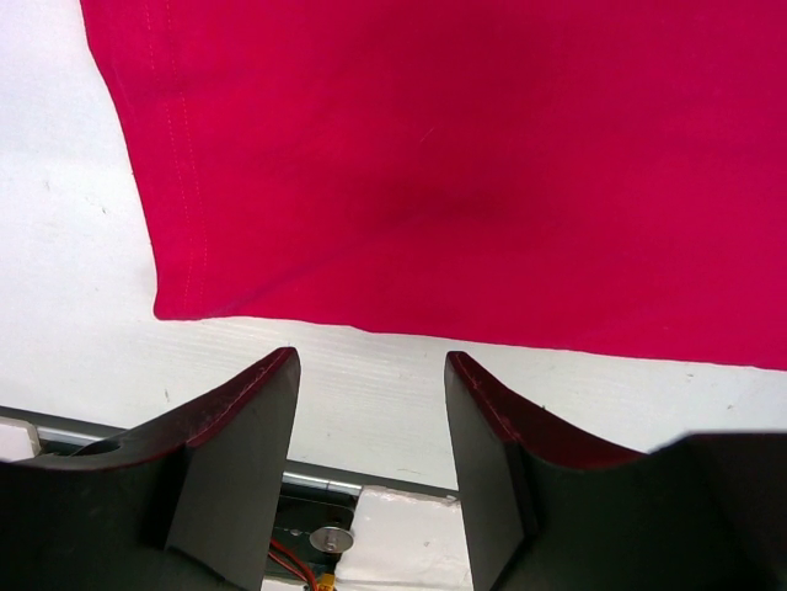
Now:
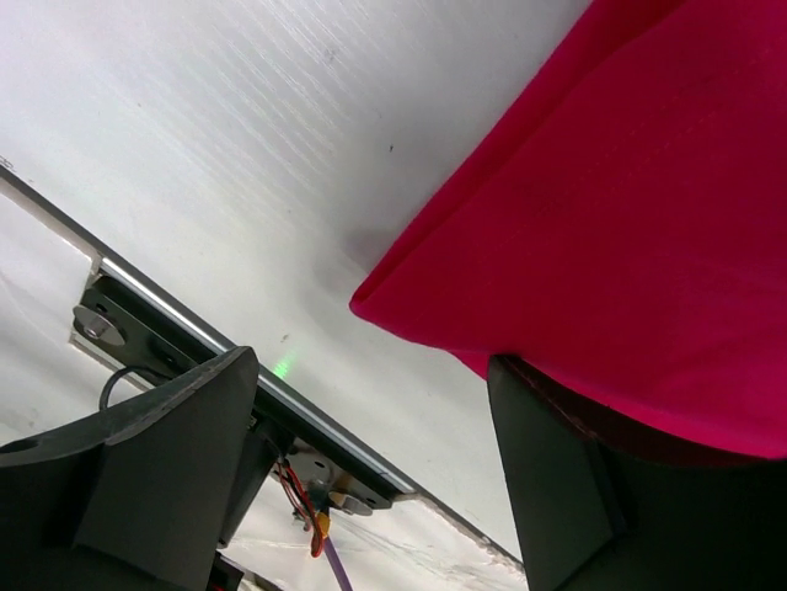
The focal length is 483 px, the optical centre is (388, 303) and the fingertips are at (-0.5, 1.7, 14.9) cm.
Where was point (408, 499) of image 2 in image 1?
[360, 495]
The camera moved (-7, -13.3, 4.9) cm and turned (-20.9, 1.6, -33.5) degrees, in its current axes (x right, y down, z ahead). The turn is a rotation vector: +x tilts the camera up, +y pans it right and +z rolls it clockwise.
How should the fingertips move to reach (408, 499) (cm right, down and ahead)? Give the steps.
Match in image 1: (360, 495)
Lens distortion: small
With the camera's turn undone = (360, 495) rotated by (20.9, -1.6, 33.5) degrees = (302, 272)
Parallax in y = 272 − 499 = -227 px
Pixels from centre = 272 − 303 = -31 px
Depth = (focal length × move down − pixels from centre × move ahead) / parallax = (483 × (-13.3) − (-31) × 4.9) / (-227) = (-6423.9 − (-151.9)) / (-227) = -6272 / (-227) = 27.6 cm
Right of the camera = (x − centre x) × depth / focal length = (408 − 388) × 27.6 / 483 = 1.1 cm
Down from the camera = (y − centre y) × depth / focal length = (499 − 303) × 27.6 / 483 = 11.2 cm
Offset = (right, down, depth) − fingertips = (1.1, 11.2, 27.6) − (-0.5, 1.7, 14.9) = (1.6, 9.5, 12.7) cm
Is that point where the fingertips would close? no
